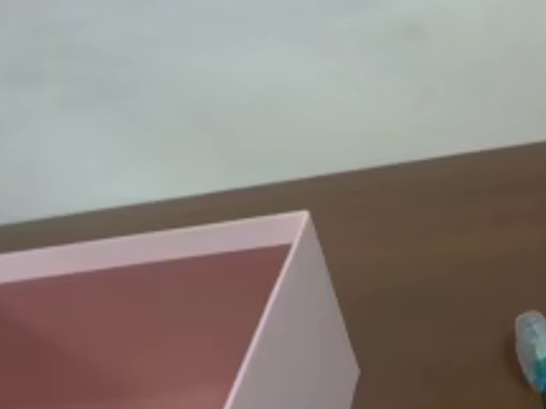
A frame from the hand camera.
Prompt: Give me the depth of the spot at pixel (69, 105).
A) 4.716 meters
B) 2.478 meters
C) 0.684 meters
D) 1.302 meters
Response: C)

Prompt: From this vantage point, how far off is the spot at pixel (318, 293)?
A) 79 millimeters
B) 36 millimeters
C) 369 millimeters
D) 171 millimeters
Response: C)

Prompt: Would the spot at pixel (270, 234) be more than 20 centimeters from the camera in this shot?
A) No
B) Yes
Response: B)

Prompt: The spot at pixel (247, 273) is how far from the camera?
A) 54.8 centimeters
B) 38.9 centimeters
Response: B)

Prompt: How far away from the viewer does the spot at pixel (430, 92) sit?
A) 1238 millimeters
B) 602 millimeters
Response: B)

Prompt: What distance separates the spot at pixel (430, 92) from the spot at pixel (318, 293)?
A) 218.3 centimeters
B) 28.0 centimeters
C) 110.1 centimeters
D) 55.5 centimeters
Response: B)

